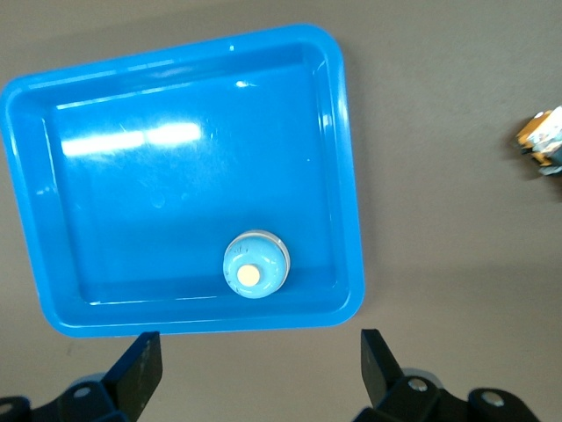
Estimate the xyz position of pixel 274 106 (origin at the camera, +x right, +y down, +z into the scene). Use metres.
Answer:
(-0.008, -0.098, 0.316)

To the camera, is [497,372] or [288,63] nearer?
[288,63]

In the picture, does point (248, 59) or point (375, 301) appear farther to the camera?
point (375, 301)

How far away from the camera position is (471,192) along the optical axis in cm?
30.6

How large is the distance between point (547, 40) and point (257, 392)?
0.429m

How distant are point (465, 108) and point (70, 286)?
0.434 m

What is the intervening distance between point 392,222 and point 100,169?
298 millimetres

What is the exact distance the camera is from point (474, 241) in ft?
1.025

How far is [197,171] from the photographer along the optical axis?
0.336 meters

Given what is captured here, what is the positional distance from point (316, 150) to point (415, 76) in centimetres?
10.9

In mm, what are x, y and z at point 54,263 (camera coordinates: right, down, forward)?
(-241, 54, 354)

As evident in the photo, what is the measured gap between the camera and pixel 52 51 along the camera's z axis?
0.342 m

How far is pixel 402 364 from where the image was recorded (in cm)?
34.0

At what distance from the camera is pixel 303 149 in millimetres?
318

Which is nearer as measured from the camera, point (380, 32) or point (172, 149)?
point (380, 32)

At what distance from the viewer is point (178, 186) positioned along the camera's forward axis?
1.117 feet

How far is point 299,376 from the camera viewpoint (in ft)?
1.175
